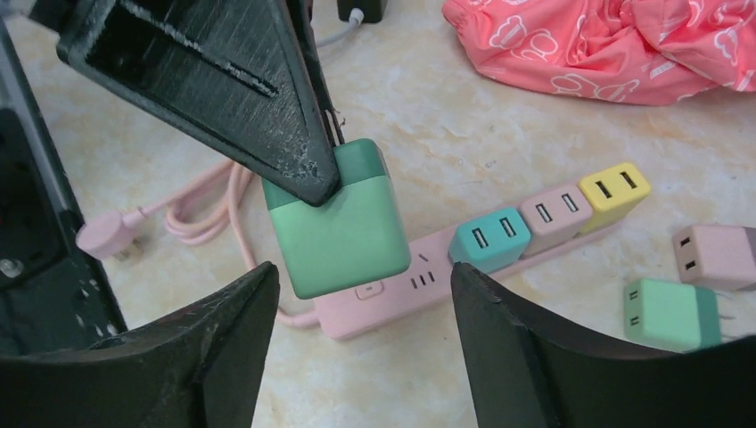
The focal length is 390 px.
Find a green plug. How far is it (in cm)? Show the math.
Position in the image: (342, 238)
Edge pixels: (277, 238), (395, 201)
Apparent size = √((395 − 277)² + (238 − 201)²) = 124 px
Real size ≈ 4.0 cm
Depth = focal length × real size ÷ apparent size = 390 × 4.0 ÷ 124 = 12.6 cm
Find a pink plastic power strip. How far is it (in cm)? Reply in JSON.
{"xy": [355, 309], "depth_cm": 25.6}
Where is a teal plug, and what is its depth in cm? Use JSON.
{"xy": [670, 308], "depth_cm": 24.6}
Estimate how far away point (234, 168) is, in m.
0.33
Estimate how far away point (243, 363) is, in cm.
10.9
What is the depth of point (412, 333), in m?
0.27
